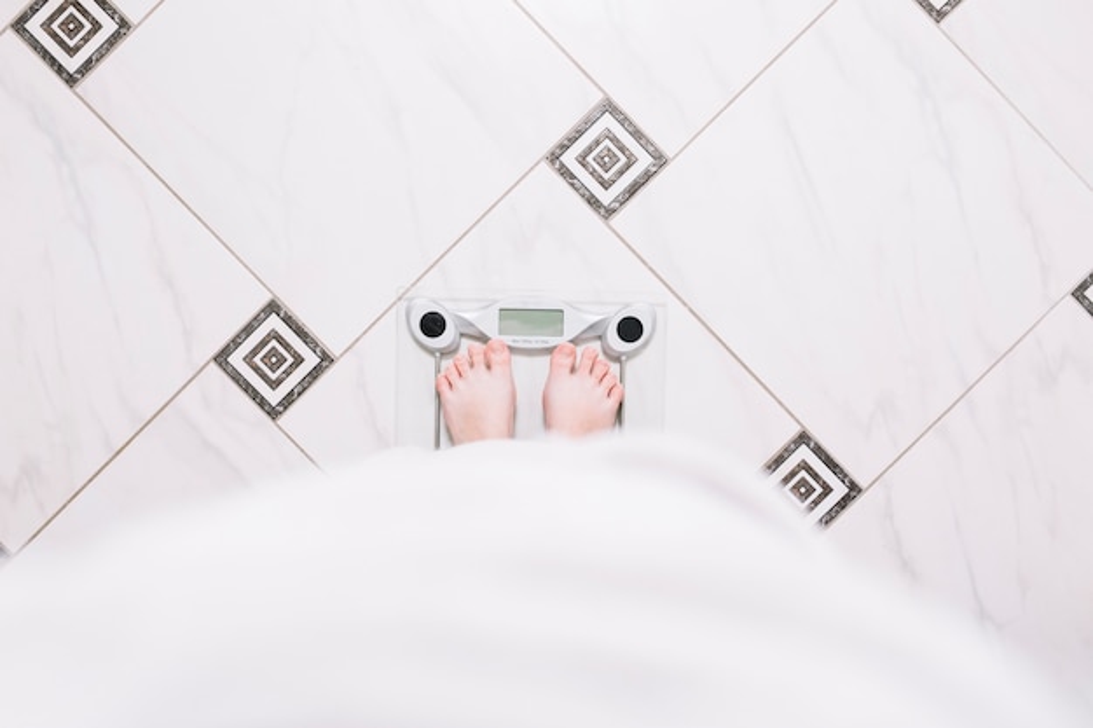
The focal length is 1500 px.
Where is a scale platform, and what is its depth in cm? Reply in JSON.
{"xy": [531, 355], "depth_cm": 172.0}
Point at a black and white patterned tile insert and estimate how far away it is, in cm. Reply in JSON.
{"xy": [606, 159], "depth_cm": 168.9}
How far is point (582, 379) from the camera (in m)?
1.683
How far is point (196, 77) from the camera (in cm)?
167.5
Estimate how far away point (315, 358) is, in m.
1.694
